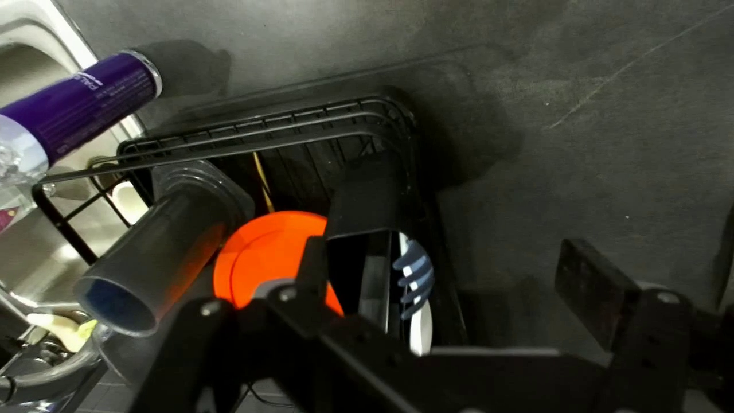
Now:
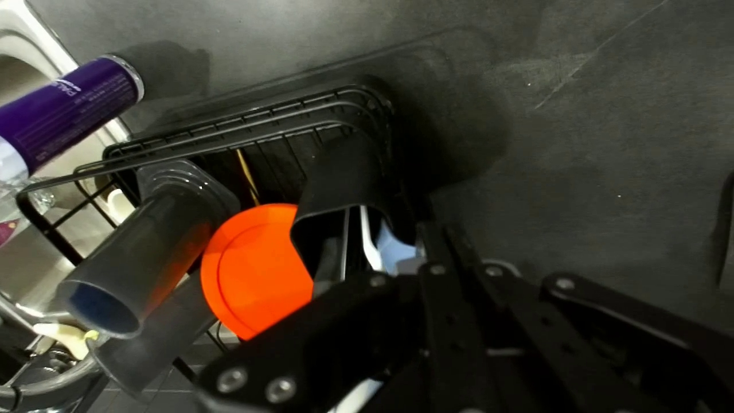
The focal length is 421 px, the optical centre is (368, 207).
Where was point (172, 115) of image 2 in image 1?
[188, 113]
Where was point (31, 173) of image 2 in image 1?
[50, 165]
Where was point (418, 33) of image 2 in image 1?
[442, 48]
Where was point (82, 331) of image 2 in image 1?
[76, 323]
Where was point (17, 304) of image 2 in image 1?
[11, 293]
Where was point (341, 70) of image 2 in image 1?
[362, 79]
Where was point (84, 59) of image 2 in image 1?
[103, 53]
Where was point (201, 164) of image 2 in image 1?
[218, 165]
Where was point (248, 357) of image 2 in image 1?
on the gripper
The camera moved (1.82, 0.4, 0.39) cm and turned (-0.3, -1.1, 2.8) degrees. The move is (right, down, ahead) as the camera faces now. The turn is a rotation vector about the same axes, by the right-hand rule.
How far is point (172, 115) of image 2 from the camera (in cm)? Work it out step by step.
Match in image 1: (188, 113)
Lens distortion: small
Without the rotation = (188, 113) rotated by (0.3, 1.1, -2.8) degrees = (193, 120)
Shift in x = 193 - 172 = 21 px
Pixels from centre = 193 - 368 = -175 px
Depth = (focal length * move right - pixels from centre * move ahead) / shift = (421 * 1.82 - (-175) * 0.39) / 21 = (766.22 - (-68.25)) / 21 = 834.47 / 21 = 39.7 cm
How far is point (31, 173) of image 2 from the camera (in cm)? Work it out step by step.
Match in image 1: (50, 165)
Lens distortion: small
Without the rotation = (50, 165) rotated by (0.3, 1.1, -2.8) degrees = (61, 179)
Shift in x = 61 - 31 = 30 px
Pixels from centre = 61 - 368 = -307 px
Depth = (focal length * move right - pixels from centre * move ahead) / shift = (421 * 1.82 - (-307) * 0.39) / 30 = (766.22 - (-119.73)) / 30 = 885.95 / 30 = 29.5 cm
